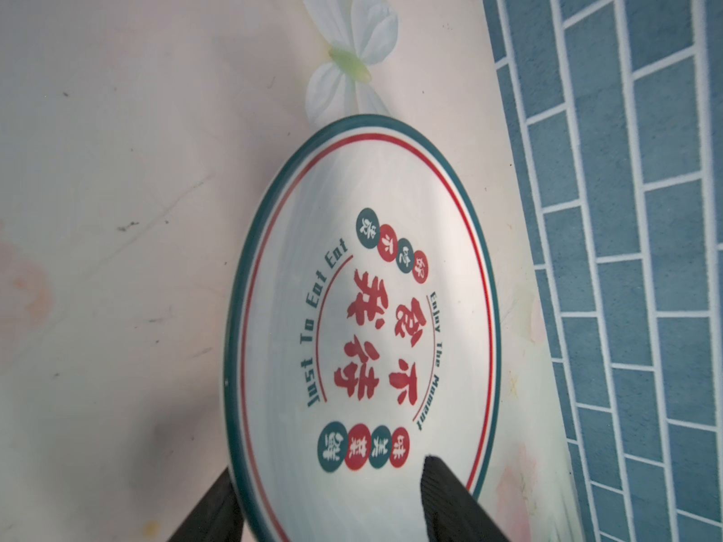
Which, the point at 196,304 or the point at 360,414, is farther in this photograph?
the point at 360,414

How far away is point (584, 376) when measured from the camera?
0.411 metres

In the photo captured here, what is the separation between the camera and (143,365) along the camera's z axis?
93 mm

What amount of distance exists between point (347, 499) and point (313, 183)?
0.124 m

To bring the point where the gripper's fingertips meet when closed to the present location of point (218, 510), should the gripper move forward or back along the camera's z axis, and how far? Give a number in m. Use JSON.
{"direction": "back", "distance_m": 0.024}

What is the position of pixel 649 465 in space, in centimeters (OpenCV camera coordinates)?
(35.7, 22.7, 39.6)

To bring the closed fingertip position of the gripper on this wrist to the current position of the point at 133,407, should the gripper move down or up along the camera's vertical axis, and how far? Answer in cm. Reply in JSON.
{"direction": "up", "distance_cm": 1.7}

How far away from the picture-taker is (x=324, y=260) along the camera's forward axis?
132mm

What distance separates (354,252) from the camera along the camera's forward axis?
0.492 ft

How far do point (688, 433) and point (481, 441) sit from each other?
330 millimetres

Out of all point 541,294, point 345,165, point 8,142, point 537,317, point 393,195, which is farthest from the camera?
point 541,294

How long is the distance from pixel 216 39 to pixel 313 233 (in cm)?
8.3

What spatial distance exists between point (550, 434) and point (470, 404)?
0.829 ft

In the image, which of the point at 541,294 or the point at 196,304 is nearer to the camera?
the point at 196,304

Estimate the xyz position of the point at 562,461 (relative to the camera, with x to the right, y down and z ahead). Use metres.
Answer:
(0.261, 0.233, 0.404)

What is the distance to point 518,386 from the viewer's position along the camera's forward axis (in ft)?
1.040

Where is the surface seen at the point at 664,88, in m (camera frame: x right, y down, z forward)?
(0.254, -0.143, 0.297)

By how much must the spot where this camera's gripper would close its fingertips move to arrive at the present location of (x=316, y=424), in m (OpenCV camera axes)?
(-0.009, 0.000, 0.029)

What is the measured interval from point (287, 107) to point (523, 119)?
12.29 inches

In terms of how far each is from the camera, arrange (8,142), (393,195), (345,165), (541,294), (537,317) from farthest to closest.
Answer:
(541,294) → (537,317) → (393,195) → (345,165) → (8,142)

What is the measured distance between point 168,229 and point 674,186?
1.350 feet

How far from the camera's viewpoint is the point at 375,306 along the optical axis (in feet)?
0.521

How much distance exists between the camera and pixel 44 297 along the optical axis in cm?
7.8

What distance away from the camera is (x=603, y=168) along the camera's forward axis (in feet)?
1.104

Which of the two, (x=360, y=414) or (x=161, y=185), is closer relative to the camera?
(x=161, y=185)

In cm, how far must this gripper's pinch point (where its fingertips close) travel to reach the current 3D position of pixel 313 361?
4.1

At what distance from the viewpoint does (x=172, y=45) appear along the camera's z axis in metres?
0.113
